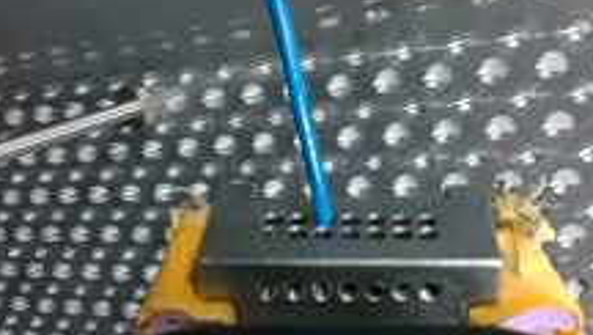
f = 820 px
[request] Is the metal connector at <350, 232> less than 6cm out from the lens?
[reply] No.
[request] What is the depth value of the point at <86, 199> (cm)? Just the number.
[reply] 40.4
[request] If I'm looking through this camera, how far away is the point at <292, 234> (cm)? Just the number.
[reply] 11.8
[request] Is the point at <295, 317> at a shallower depth than the point at <377, 94>?
[reply] Yes.
[request] Between the metal connector at <350, 232> and the point at <292, 234>, what's the distance (cm)? Just the number.
[reply] 0.8
[request] what's the real distance the point at <432, 248> to the point at <86, 199>
Use cm. Just the number.
[reply] 31.5
[request] How far is the point at <470, 31> from where the picture was taken (cm)? Just the number.
[reply] 27.8
[request] Please tell me the depth of the point at <432, 248> as seen from the camera. Use cm. Just the number.
[reply] 11.2
